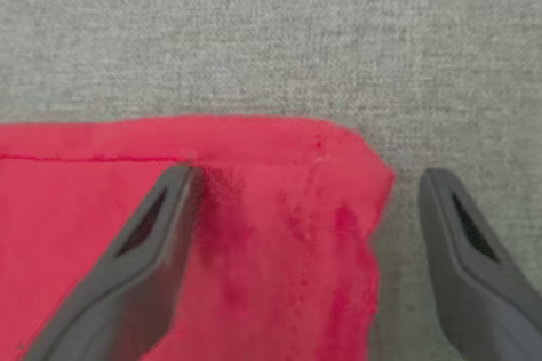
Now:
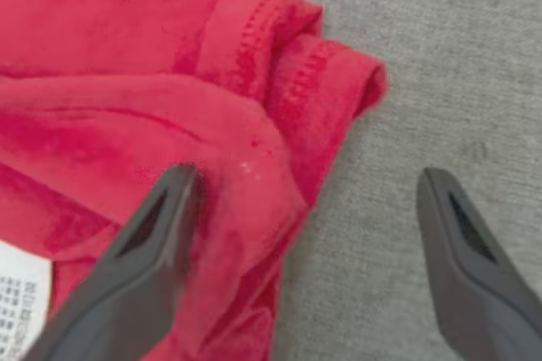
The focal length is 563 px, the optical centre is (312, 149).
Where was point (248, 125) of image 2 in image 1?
moved
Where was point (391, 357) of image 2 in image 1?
out of view
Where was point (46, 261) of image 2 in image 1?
out of view
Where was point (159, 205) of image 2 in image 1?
on the gripper
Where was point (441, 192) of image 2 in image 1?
on the gripper
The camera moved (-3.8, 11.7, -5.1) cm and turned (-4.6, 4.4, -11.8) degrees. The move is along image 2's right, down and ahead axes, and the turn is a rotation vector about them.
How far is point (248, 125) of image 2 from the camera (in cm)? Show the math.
In image 1: it moved, so can't triangulate
Depth: about 12.0 cm
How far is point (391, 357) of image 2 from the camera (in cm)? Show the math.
In image 1: out of view, so can't triangulate
Depth: about 13.3 cm
